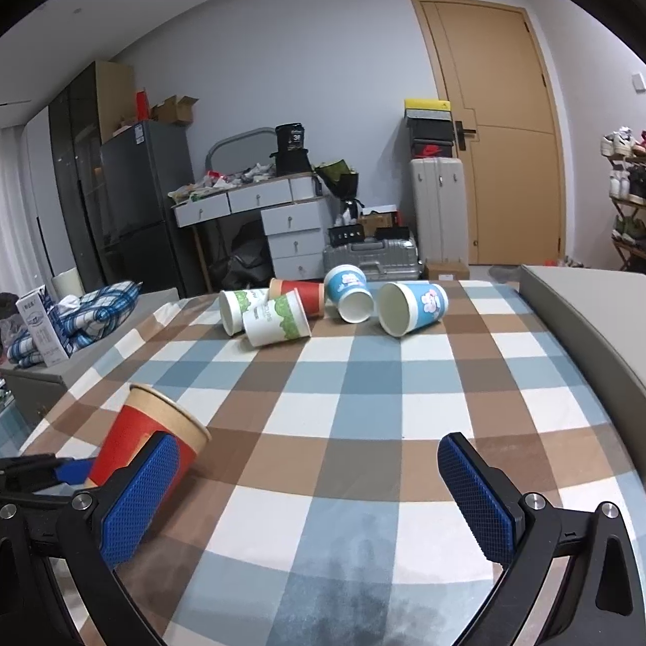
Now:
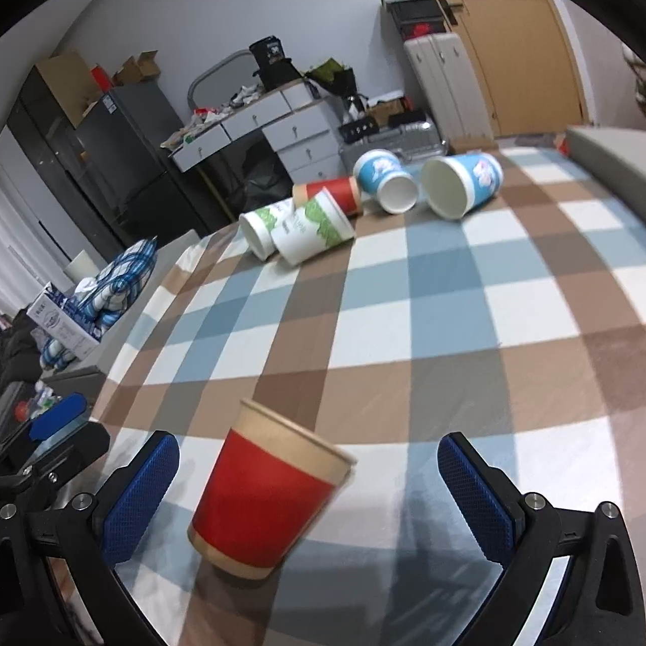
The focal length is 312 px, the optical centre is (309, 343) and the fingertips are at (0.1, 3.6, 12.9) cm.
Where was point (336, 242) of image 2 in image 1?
[294, 336]
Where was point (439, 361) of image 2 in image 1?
[351, 443]
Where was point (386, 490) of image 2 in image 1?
[289, 528]
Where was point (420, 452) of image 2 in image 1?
[321, 504]
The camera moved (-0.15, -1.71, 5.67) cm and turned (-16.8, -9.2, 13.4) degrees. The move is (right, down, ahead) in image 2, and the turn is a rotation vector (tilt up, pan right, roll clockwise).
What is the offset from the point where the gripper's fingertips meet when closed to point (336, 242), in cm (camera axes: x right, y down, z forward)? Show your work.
Match in image 1: (294, 336)
Lens distortion: small
Corrected for the turn = (294, 336) rotated by (16.8, 9.2, -13.4) degrees = (332, 239)
Disparity in x = 332 - 336 = -4 px, too small to triangulate
Depth ≈ 32.8 cm
Right of the camera ≈ 2.9 cm
Down from the camera ≈ -11.1 cm
Offset = (right, down, depth) - fingertips = (2.9, -11.1, 32.8) - (0.1, 3.6, 12.9) = (2.8, -14.7, 19.9) cm
Between the fingers? no
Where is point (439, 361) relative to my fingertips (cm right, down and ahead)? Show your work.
Match in image 1: (351, 443)
Lens distortion: too large to triangulate
Depth ≈ 19.1 cm
Right of the camera ≈ 8.5 cm
Down from the camera ≈ 1.1 cm
Offset = (right, down, depth) - fingertips = (8.5, 1.1, 19.1) - (0.1, 3.6, 12.9) = (8.4, -2.5, 6.2) cm
Between the fingers? no
